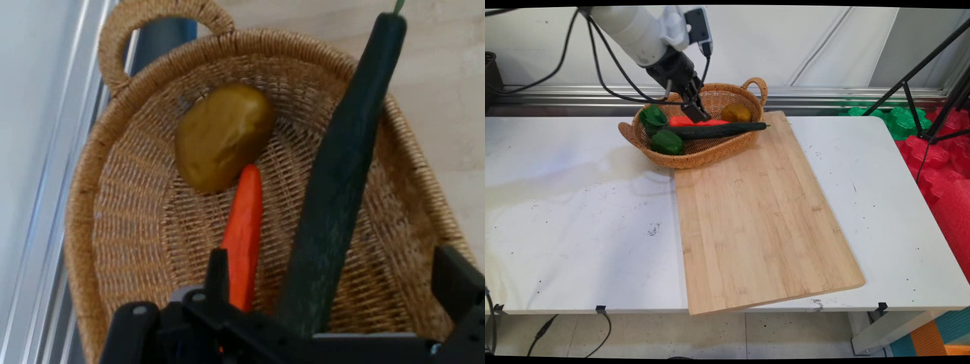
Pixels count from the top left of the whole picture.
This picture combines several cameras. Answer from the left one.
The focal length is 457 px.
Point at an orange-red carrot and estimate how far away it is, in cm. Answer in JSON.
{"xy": [244, 231], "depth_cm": 34.9}
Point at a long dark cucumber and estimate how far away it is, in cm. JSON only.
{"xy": [340, 189], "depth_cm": 28.2}
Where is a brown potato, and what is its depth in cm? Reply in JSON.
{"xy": [224, 135], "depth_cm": 34.3}
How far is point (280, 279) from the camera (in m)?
0.358
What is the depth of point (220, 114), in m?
0.346
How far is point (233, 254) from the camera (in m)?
0.343
